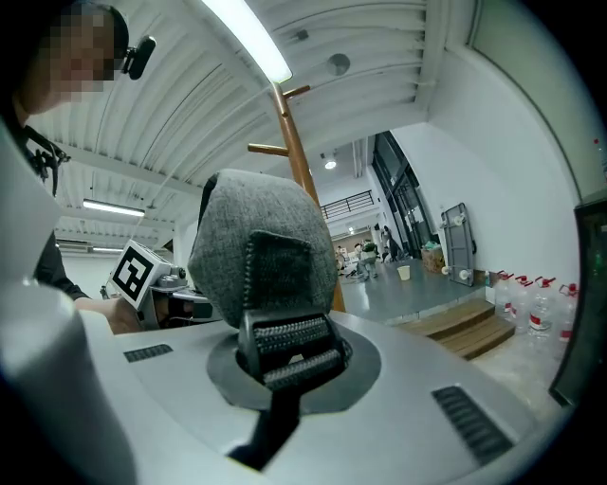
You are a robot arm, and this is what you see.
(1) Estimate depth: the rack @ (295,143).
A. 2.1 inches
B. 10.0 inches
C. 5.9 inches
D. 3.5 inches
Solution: B. 10.0 inches
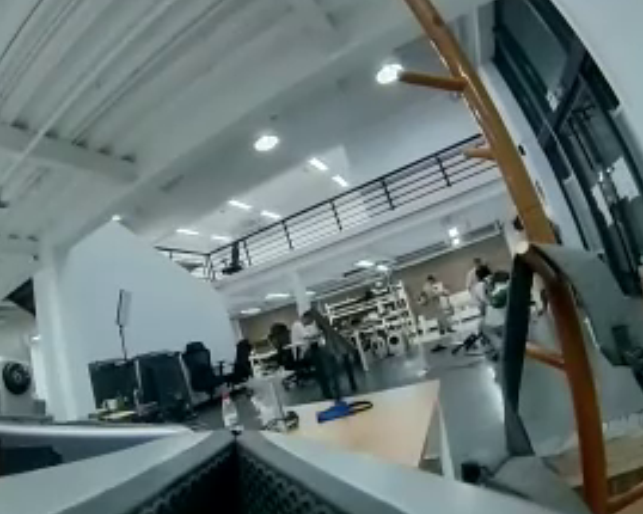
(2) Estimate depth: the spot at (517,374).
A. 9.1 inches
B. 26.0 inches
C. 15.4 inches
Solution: C. 15.4 inches
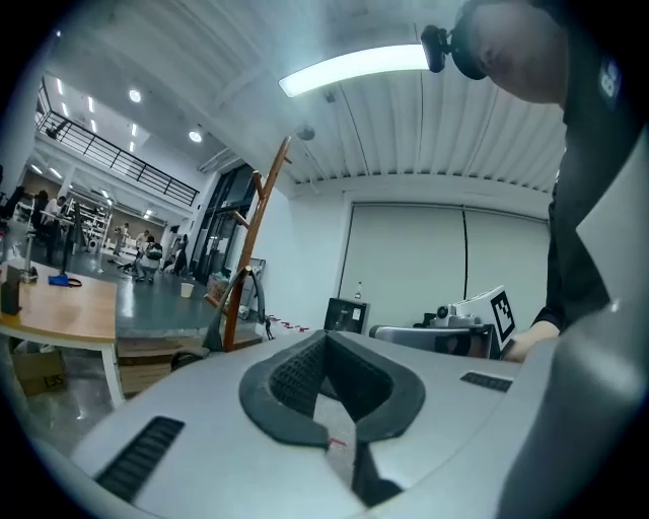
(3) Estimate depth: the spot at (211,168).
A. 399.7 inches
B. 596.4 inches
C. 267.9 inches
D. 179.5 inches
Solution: D. 179.5 inches
